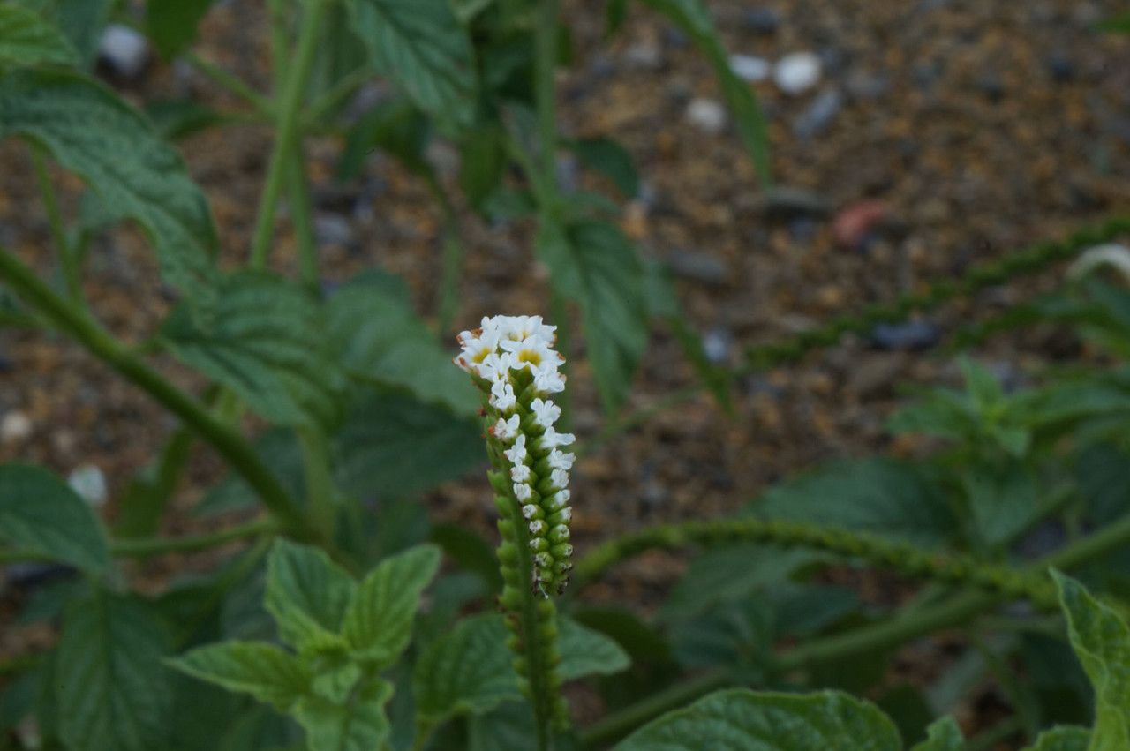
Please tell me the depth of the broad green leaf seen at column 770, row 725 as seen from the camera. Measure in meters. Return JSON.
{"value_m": 0.237}
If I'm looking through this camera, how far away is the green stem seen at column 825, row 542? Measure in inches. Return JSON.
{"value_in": 12.0}
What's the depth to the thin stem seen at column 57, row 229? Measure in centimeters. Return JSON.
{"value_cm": 31.3}
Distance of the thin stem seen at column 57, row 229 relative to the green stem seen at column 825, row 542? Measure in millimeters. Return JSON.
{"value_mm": 120}
